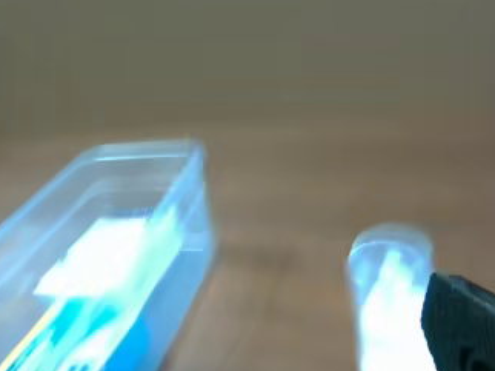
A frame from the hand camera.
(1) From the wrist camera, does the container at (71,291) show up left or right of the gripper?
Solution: Pretty sure it's left.
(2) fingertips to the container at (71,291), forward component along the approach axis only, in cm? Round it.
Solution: Looks like 21 cm.
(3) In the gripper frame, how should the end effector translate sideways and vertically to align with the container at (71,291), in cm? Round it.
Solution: The gripper should go 10 cm left and 21 cm down.
